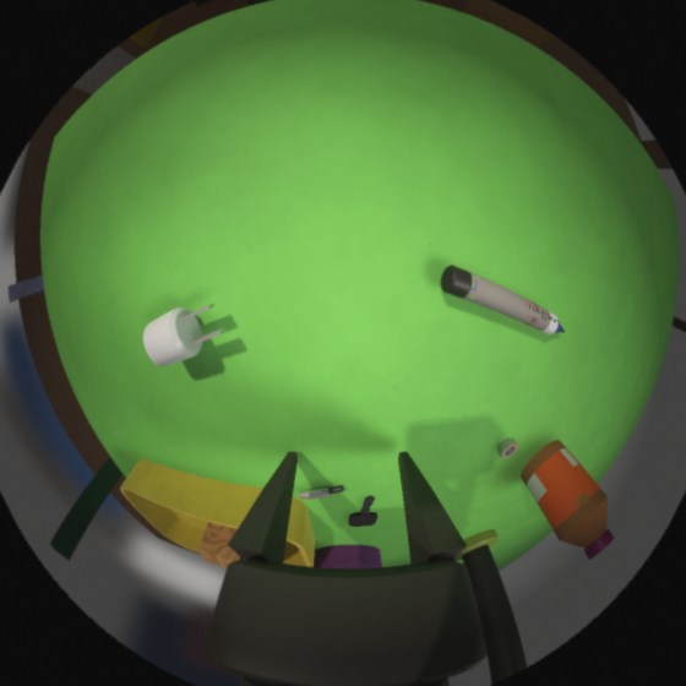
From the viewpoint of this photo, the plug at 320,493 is 15 cm away.
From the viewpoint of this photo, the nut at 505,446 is 14 cm away.
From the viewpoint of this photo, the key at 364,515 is 17 cm away.
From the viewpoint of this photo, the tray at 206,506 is 13 cm away.
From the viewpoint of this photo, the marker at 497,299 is 9 cm away.
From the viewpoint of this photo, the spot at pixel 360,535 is 19 cm away.
